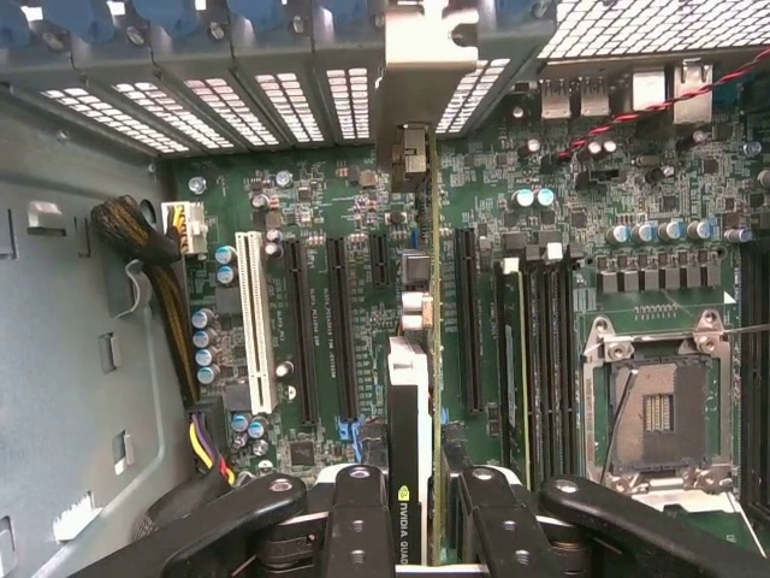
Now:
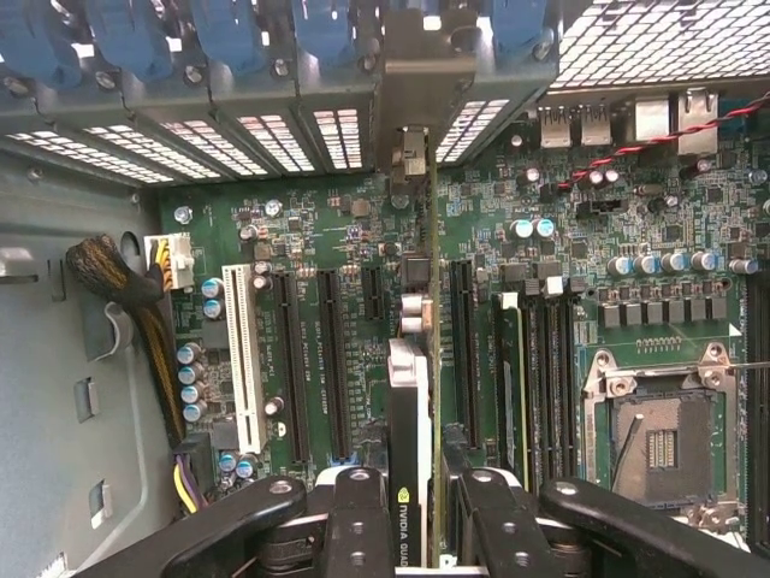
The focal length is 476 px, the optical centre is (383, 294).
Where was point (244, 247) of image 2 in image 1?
[256, 216]
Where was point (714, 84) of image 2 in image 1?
[708, 55]
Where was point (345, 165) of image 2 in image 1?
[353, 135]
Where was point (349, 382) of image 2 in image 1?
[356, 347]
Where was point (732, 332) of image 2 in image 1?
[726, 300]
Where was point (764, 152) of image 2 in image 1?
[759, 124]
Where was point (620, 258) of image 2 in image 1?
[618, 226]
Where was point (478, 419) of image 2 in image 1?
[480, 383]
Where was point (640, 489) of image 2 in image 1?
[637, 452]
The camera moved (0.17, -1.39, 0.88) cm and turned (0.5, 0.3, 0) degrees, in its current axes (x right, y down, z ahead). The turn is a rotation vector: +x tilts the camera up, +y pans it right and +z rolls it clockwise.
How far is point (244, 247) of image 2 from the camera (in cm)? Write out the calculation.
Same point in image 1: (256, 216)
Lens distortion: small
With the camera's turn undone = (256, 216) rotated by (-0.5, -0.3, 0) degrees = (254, 220)
Shift in y = 220 - 247 = -27 px
Pixels from centre = 220 - 294 = -74 px
Depth = (focal length × move down - pixels from centre × move ahead) / shift = (476 × (-1.39) - (-74) × 0.88) / (-27) = (-661.64 - (-65.12)) / (-27) = -596.52 / (-27) = 22.1 cm
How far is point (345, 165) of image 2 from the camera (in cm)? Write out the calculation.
Same point in image 1: (353, 135)
Lens distortion: small
With the camera's turn undone = (353, 135) rotated by (-0.5, -0.3, 0) degrees = (351, 140)
Shift in y = 140 - 165 = -25 px
Pixels from centre = 140 - 294 = -154 px
Depth = (focal length × move down - pixels from centre × move ahead) / shift = (476 × (-1.39) - (-154) × 0.88) / (-25) = (-661.64 - (-135.52)) / (-25) = -526.12 / (-25) = 21.0 cm
